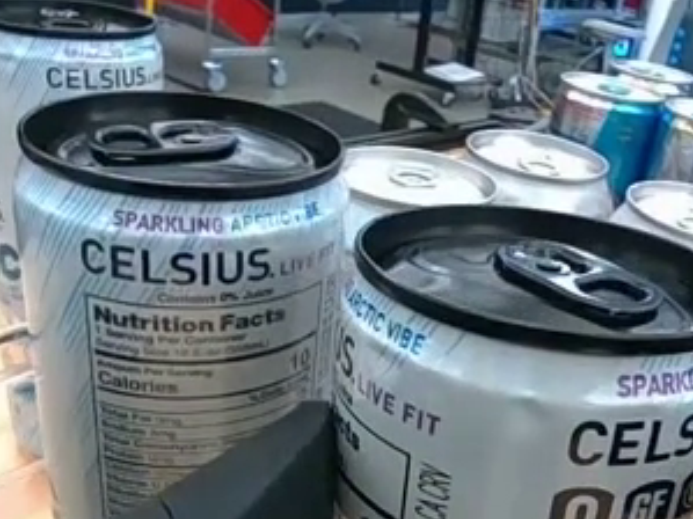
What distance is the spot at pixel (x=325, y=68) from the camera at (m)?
Roughly 5.149 m.
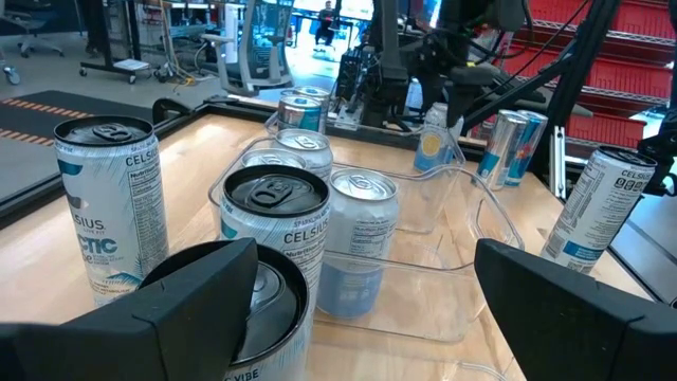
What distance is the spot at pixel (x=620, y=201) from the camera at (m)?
Roughly 0.362 m.
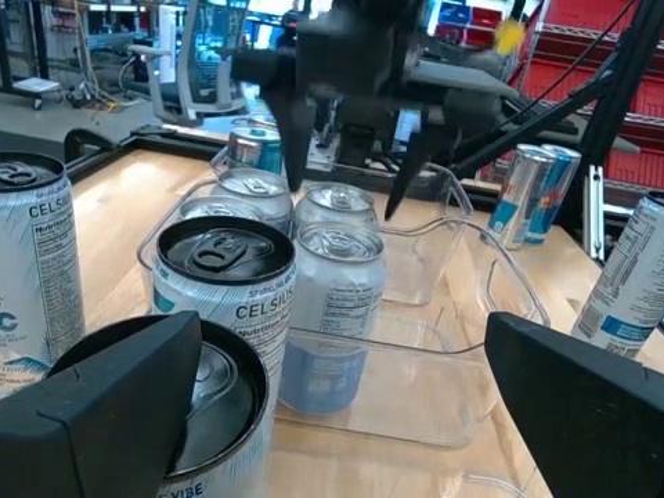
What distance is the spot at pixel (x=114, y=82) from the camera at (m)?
Roughly 3.931 m.
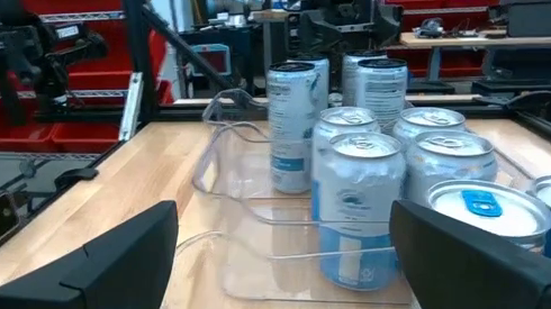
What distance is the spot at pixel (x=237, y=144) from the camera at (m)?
Roughly 0.629 m.
